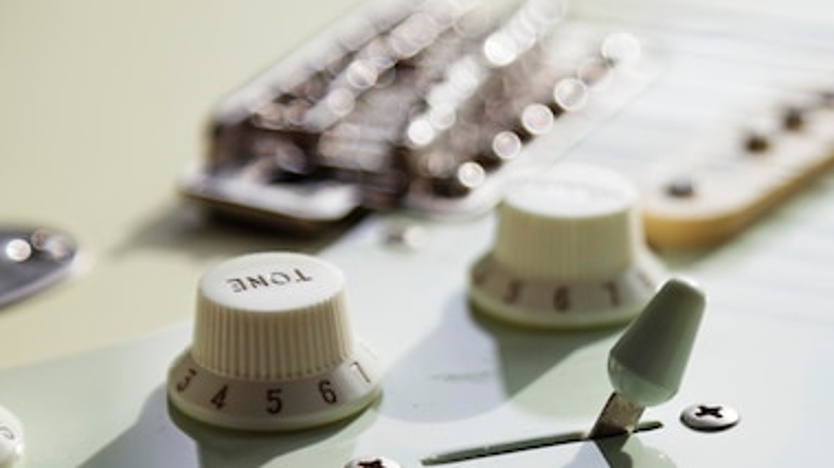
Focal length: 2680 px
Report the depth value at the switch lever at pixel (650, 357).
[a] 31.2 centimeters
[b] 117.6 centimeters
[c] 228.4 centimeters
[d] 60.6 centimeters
[a] 31.2 centimeters
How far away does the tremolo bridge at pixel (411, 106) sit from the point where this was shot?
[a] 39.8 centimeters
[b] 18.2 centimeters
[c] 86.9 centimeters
[a] 39.8 centimeters
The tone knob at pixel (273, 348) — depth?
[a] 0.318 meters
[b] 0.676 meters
[a] 0.318 meters
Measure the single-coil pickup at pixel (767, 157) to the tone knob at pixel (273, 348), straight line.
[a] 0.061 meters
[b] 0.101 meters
[b] 0.101 meters
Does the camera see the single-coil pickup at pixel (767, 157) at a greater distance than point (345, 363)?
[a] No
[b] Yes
[b] Yes
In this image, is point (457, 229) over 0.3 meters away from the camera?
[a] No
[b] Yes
[b] Yes
